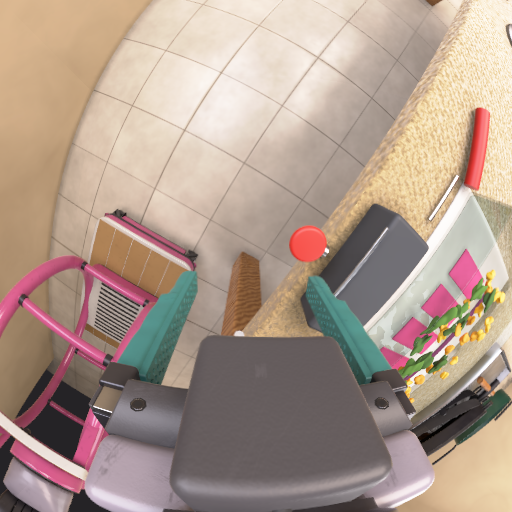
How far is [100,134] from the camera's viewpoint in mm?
826

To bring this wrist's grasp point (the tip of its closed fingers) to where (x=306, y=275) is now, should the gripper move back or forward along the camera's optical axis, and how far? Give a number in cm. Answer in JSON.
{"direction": "forward", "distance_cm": 12.3}

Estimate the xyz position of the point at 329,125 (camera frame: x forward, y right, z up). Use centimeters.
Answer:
(84.9, 31.6, 56.2)

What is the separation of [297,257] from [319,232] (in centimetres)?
3.1

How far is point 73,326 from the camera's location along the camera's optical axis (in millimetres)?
1333

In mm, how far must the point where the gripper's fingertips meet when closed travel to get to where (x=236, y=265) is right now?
857

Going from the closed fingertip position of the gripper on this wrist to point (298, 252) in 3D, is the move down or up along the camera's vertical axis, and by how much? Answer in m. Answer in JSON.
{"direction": "up", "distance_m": 0.024}

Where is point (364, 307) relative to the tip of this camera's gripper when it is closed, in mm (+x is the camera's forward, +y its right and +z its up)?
(72, 126, -38)

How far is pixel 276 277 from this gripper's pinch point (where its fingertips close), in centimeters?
99.3

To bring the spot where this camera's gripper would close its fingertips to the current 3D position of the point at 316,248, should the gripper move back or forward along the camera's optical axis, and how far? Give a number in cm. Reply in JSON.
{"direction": "forward", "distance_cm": 4.3}

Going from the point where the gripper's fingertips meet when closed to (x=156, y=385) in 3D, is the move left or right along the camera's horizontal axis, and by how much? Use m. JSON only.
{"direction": "left", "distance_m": 0.026}

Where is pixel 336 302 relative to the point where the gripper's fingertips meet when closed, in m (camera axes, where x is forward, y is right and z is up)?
(-0.040, 0.050, -0.006)

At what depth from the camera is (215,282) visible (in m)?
1.160

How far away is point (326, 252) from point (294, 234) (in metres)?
0.043

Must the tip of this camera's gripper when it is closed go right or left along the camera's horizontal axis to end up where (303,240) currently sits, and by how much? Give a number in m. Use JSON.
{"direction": "right", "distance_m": 0.046}

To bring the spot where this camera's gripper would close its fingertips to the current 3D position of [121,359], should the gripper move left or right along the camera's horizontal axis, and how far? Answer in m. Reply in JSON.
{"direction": "left", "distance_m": 0.049}

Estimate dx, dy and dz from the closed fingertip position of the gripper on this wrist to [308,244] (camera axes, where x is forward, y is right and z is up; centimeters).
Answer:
(4.2, 5.1, 3.1)

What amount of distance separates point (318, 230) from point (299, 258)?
32mm

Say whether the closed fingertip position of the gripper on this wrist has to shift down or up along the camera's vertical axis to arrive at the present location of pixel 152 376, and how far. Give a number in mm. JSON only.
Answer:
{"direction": "down", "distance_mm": 26}

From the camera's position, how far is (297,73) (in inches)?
29.59
